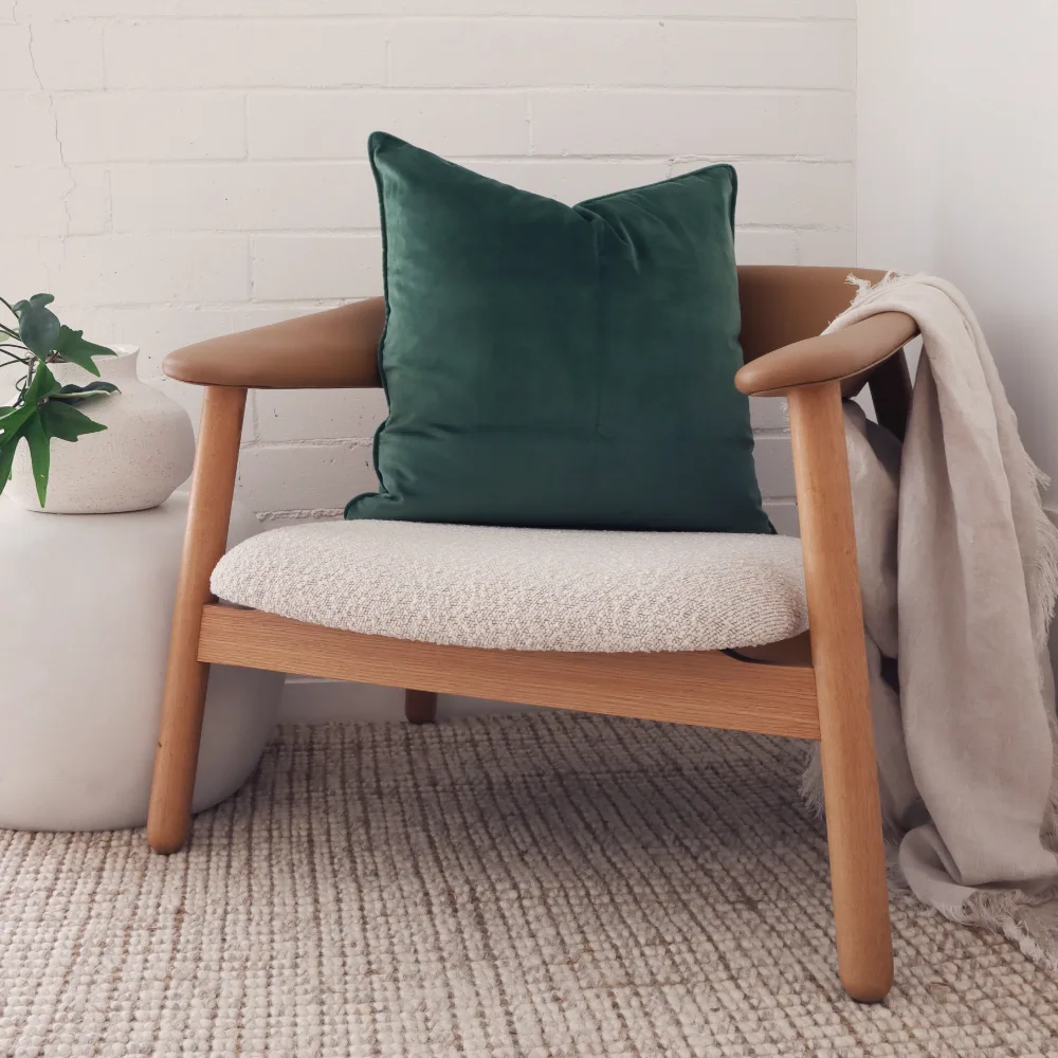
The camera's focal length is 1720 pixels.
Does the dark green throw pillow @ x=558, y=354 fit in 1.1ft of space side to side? No
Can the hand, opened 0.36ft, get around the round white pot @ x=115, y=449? No
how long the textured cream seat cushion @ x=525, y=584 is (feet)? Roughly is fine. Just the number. 2
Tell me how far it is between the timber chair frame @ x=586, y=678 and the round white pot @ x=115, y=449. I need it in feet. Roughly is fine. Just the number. 2
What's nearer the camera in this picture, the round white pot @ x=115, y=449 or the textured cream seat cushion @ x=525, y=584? textured cream seat cushion
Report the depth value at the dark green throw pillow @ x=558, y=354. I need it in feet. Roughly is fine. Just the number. 6
